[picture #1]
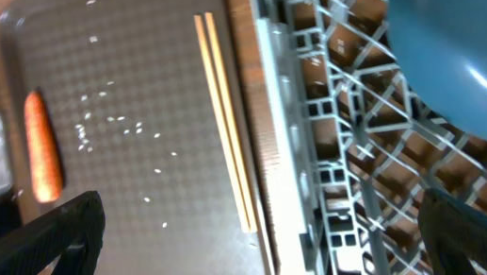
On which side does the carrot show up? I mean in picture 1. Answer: left
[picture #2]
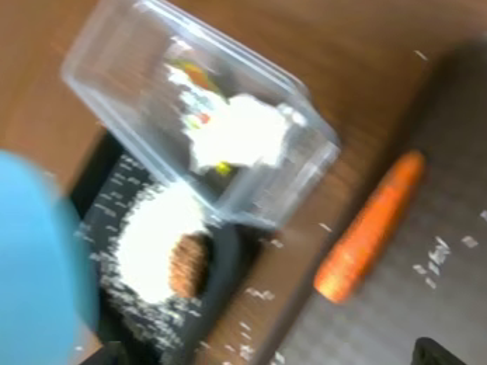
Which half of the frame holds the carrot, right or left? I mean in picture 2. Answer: right
